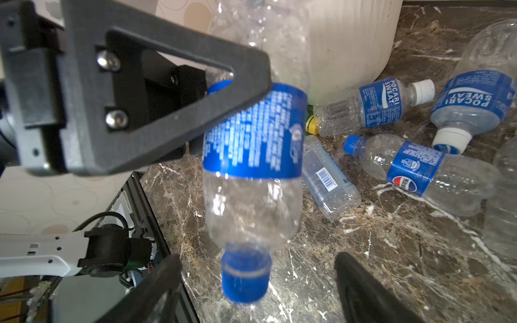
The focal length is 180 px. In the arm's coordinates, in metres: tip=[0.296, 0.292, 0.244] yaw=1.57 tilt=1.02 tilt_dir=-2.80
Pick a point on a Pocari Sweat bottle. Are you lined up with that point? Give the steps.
Pocari Sweat bottle: pixel (254, 146)
Spot straight below the gripper: (258, 263)
Error right in the image: about 0.018 m (as if seen from straight overhead; perspective puts the point's pixel left of the landing spot)
Error up in the image: about 0.044 m
Image right, in the arm's axes = (cos(yaw), sin(yaw)) = (cos(1.57), sin(1.57)) = (0.001, 1.000)
Image up, in the arm's axes = (-sin(yaw), cos(yaw)) = (-1.000, 0.001)
Move = error right * image right + error up * image up = 0.018 * (0.001, 1.000) + 0.044 * (-1.000, 0.001) = (-0.044, 0.018) m
Target = tip + move = (0.296, 0.292) + (-0.044, 0.018) = (0.252, 0.310) m
Distance to move = sqrt((-0.044)^2 + 0.018^2) = 0.048 m
Lined up (within 0.02 m)? 0.048 >= 0.02, so no
